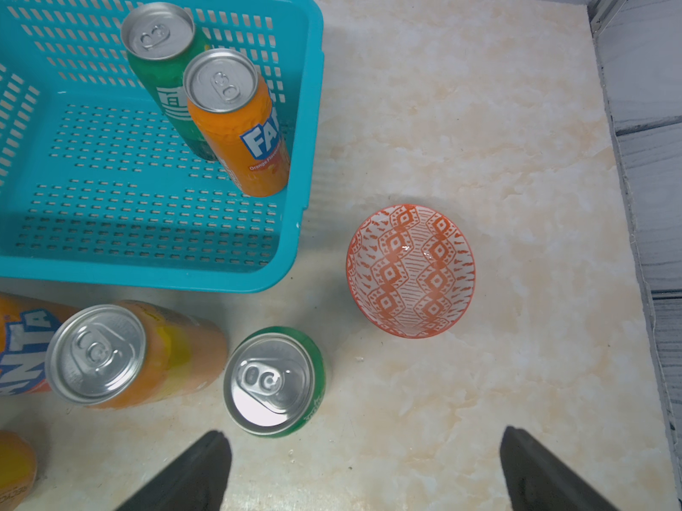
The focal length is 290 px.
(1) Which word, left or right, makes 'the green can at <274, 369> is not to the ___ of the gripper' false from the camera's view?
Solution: left
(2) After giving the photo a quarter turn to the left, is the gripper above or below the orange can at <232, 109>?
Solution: above
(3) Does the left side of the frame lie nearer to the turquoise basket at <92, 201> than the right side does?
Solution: yes
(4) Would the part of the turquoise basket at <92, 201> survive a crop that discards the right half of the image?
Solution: yes
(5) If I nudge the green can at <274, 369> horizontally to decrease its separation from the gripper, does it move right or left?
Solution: right
